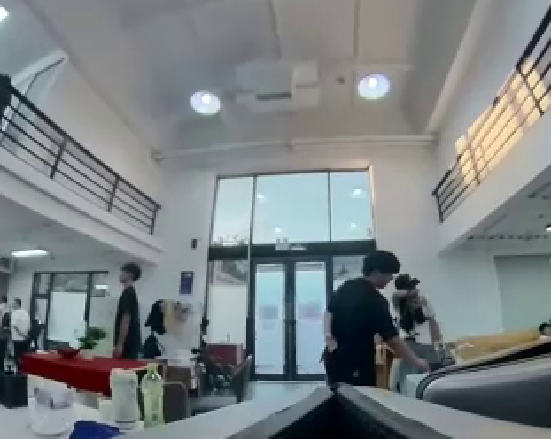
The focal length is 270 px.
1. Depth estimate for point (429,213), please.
Point (429,213) lies at roughly 4.556 m from the camera.
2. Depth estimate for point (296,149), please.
Point (296,149) lies at roughly 5.608 m from the camera.
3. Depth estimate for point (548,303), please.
Point (548,303) lies at roughly 3.335 m from the camera.
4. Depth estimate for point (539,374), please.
Point (539,374) lies at roughly 0.051 m from the camera.
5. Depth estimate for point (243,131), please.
Point (243,131) lies at roughly 5.804 m from the camera.
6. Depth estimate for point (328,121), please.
Point (328,121) lies at roughly 5.422 m from the camera.
